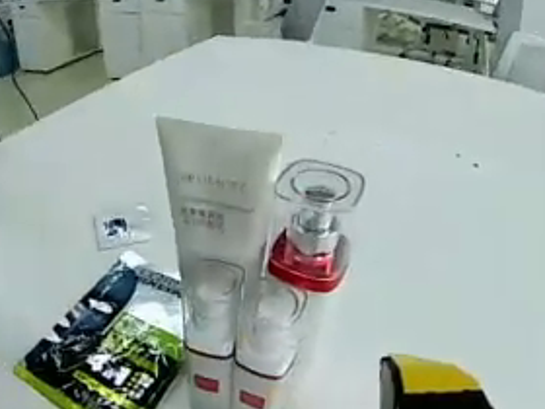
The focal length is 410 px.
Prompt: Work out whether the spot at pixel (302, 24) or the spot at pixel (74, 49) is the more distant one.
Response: The spot at pixel (74, 49).

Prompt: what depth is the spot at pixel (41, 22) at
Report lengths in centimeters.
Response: Around 285cm.

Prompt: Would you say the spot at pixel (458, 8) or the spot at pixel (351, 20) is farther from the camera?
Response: The spot at pixel (458, 8).

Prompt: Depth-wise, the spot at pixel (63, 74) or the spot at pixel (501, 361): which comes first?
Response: The spot at pixel (501, 361).

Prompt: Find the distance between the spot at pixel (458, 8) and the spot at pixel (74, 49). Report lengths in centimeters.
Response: Around 331cm.

